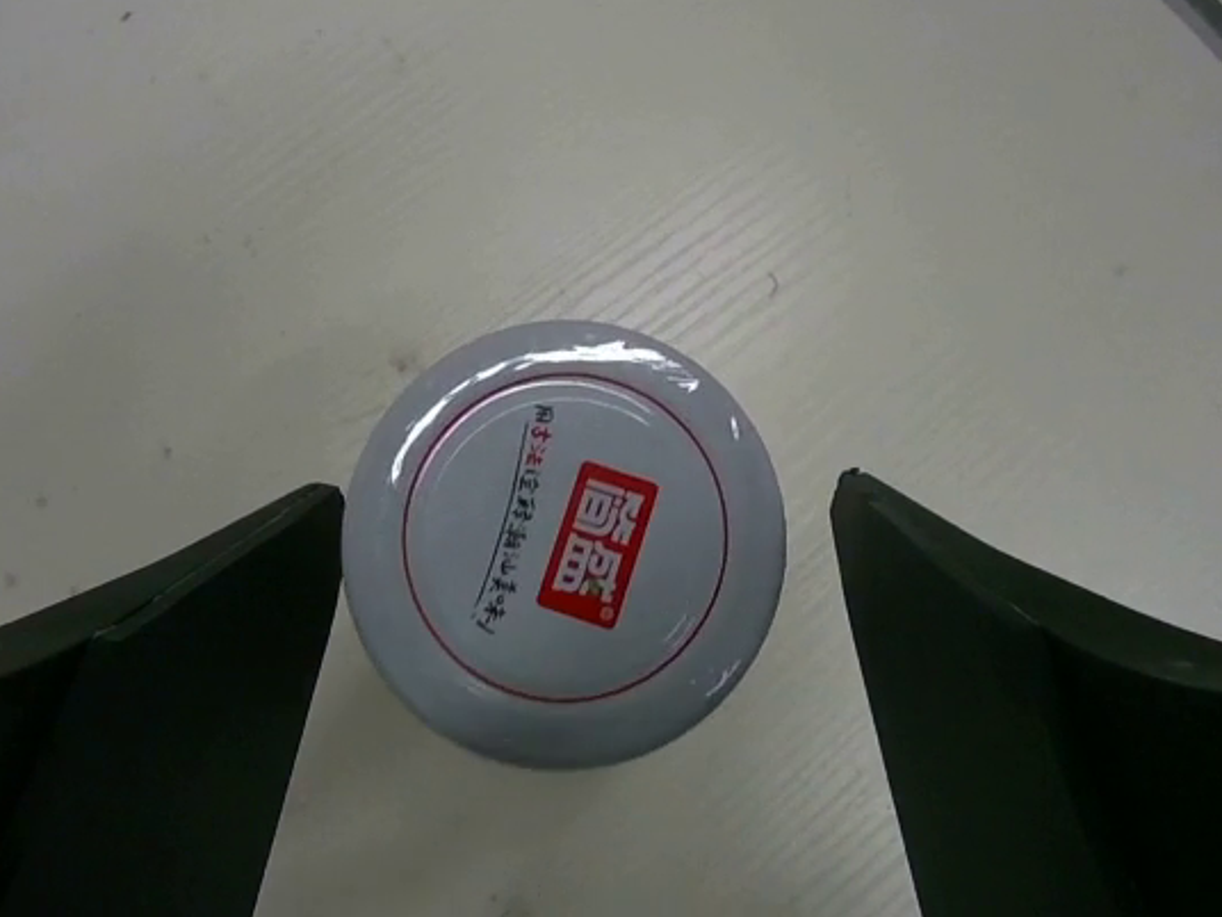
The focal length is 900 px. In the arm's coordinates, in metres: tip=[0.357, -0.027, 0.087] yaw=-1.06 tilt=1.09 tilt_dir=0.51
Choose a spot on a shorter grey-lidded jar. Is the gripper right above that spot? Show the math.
Shorter grey-lidded jar: at (564, 514)
Spot straight below the gripper: (587, 500)
Gap right in the picture ≈ -0.002 m
Gap up in the picture ≈ -0.004 m
Picture right, in the arm's axes = (cos(yaw), sin(yaw)) = (cos(-1.06), sin(-1.06)) = (0.489, -0.872)
Picture up, in the arm's axes = (-sin(yaw), cos(yaw)) = (0.872, 0.489)
Move = gap right × picture right + gap up × picture up = -0.002 × (0.489, -0.872) + (-0.004) × (0.872, 0.489) = (-0.004, 0.000) m
Goal = tip + move = (0.357, -0.027) + (-0.004, 0.000) = (0.353, -0.027) m
Distance to move = √((-0.004)² + 0.000²) = 0.004 m
Lined up (within 0.02 m)? 0.004 < 0.02, so yes
